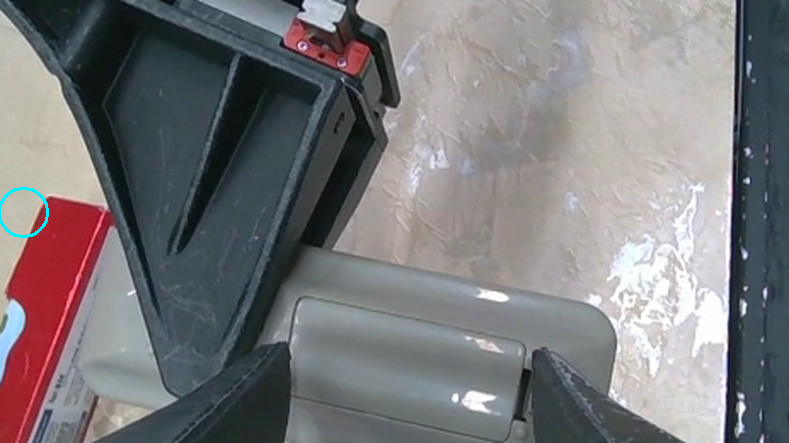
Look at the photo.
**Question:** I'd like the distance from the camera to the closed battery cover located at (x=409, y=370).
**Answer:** Roughly 15 cm.

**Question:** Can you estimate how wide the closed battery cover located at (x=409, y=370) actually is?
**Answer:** Roughly 2 cm.

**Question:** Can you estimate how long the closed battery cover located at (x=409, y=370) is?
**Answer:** Roughly 5 cm.

